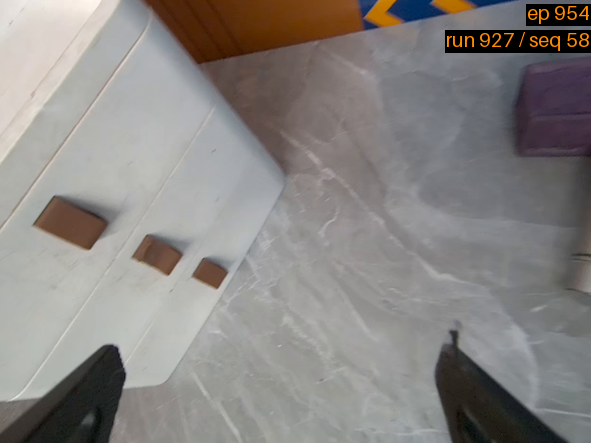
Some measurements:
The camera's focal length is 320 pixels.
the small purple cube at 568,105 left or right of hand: Right.
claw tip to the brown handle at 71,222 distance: 17 centimeters.
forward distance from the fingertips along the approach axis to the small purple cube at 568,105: 18 centimeters.
